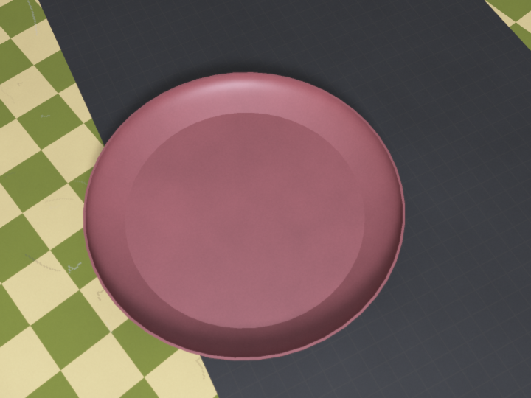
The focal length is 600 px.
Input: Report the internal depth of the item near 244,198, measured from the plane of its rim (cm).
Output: 1.2 cm
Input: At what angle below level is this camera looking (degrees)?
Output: 63°
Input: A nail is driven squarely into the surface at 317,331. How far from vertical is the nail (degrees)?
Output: 36°
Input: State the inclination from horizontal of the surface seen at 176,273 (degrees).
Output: 0°
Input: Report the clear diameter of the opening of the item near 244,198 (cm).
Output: 14.3 cm
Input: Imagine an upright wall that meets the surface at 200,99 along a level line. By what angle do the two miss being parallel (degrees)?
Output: 57°
